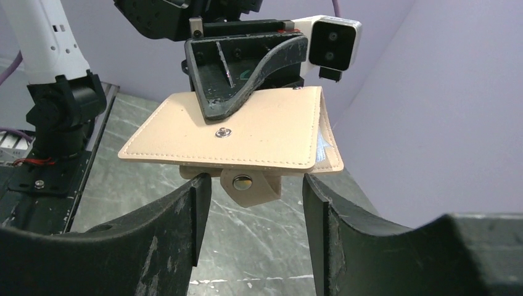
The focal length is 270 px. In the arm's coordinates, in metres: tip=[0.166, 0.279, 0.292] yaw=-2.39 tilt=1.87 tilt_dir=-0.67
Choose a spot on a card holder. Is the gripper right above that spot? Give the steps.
Card holder: at (273, 142)
Spot straight below the gripper: (256, 180)
Gap right in the picture ~ -0.001 m
Gap up in the picture ~ 0.001 m
Picture right, in the arm's axes = (cos(yaw), sin(yaw)) = (cos(-2.39), sin(-2.39)) = (-0.731, -0.683)
Picture up, in the arm's axes = (-sin(yaw), cos(yaw)) = (0.683, -0.731)
Move = gap right * picture right + gap up * picture up = -0.001 * (-0.731, -0.683) + 0.001 * (0.683, -0.731) = (0.001, 0.000) m
New position = tip + move = (0.166, 0.279) + (0.001, 0.000) = (0.167, 0.279) m
Length of the move = sqrt(0.001**2 + 0.000**2) = 0.001 m
Lined up (within 0.02 m)? 0.001 < 0.02, so yes
